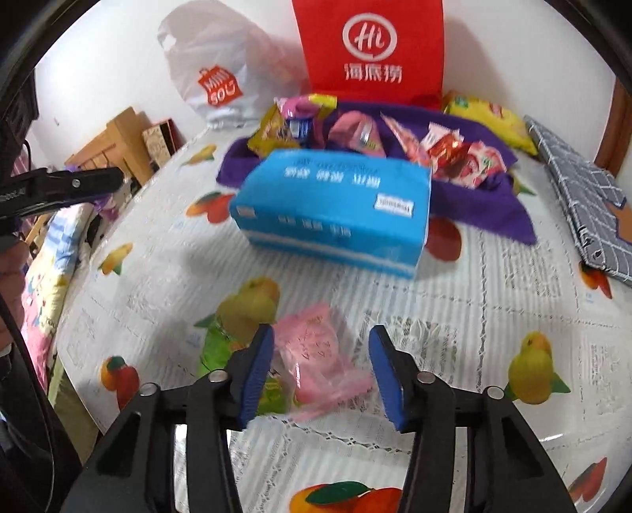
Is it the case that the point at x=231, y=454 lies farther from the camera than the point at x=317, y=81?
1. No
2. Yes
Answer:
1
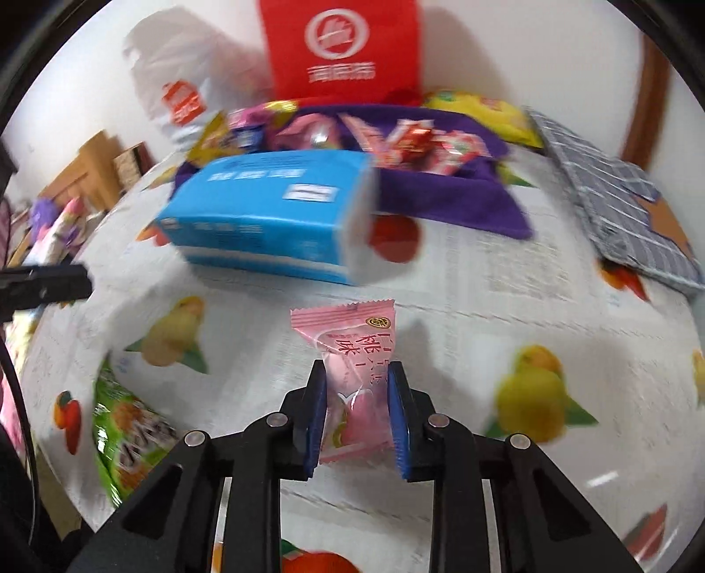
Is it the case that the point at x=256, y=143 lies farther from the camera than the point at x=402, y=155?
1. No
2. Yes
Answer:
2
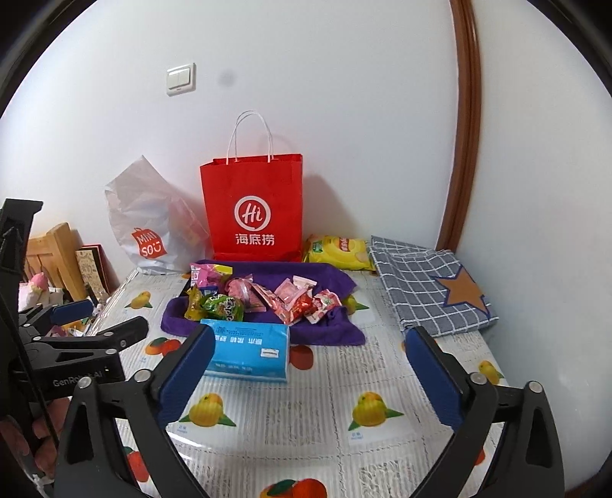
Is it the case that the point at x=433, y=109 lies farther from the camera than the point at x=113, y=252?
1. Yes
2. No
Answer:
2
